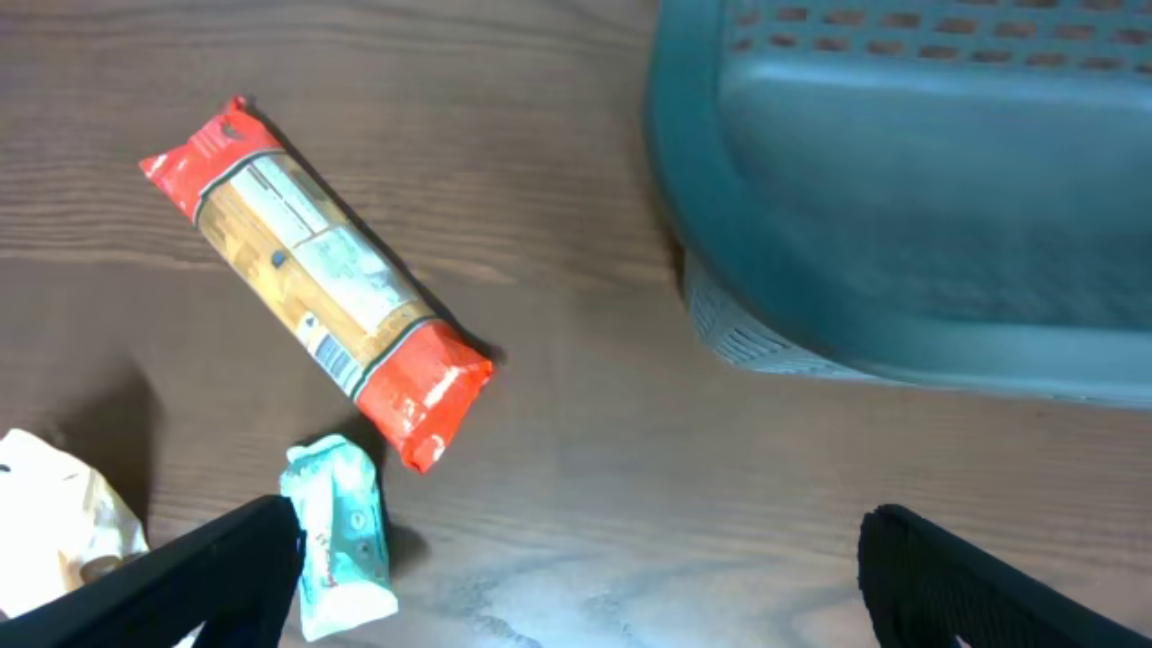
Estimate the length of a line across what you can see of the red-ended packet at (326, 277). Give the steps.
Actual size ≈ 8.2 cm
Edge pixels: (279, 320), (369, 239)
Apparent size = √((369 - 279)² + (320 - 239)²) = 121 px
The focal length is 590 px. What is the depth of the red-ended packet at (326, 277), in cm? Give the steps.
Distance = focal length · actual size / apparent size = 590 · 8.2 / 121 = 40.0 cm
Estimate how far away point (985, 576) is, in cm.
6.6
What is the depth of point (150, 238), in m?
0.440
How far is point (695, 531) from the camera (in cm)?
38.6
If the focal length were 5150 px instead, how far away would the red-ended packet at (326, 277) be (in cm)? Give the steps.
Distance = focal length · actual size / apparent size = 5150 · 8.2 / 121 = 349.0 cm
